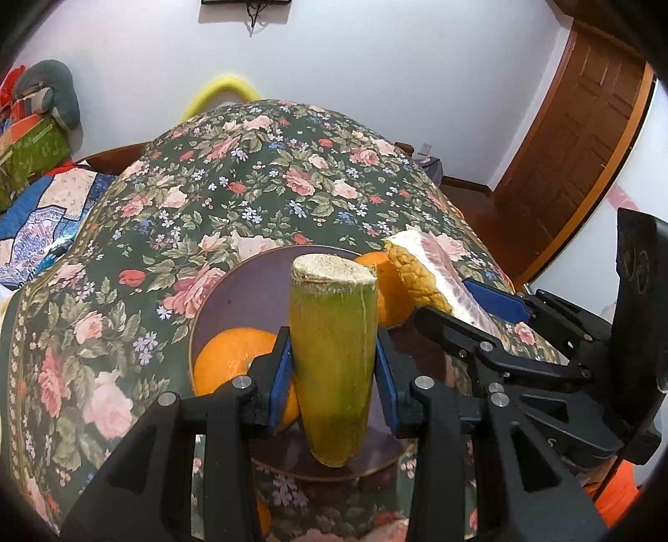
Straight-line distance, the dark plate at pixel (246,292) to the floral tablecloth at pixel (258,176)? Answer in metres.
roughly 0.199 meters
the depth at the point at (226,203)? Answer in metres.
About 0.292 meters from the camera.
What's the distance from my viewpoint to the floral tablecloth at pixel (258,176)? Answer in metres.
Approximately 0.329 meters.
